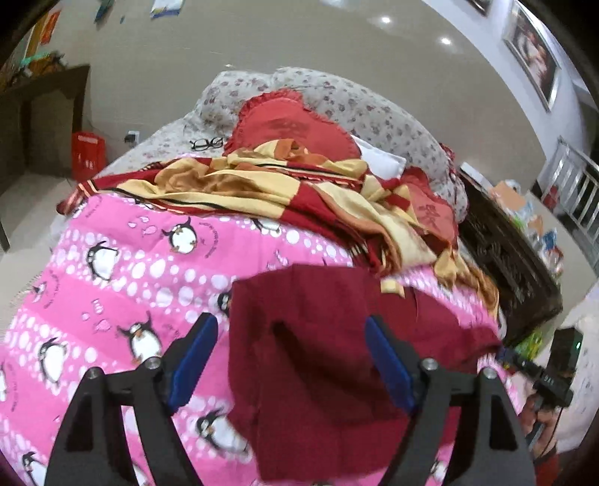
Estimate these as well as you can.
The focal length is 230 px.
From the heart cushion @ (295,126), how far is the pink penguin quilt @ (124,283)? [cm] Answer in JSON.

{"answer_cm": 59.0}

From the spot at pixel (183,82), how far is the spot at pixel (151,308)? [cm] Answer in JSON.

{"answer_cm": 114.0}

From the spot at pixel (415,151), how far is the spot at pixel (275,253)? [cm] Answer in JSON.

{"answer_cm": 85.5}

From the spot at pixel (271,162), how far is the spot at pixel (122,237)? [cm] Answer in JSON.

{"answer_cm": 31.8}

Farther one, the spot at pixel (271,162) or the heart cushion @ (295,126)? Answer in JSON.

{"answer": "heart cushion @ (295,126)"}

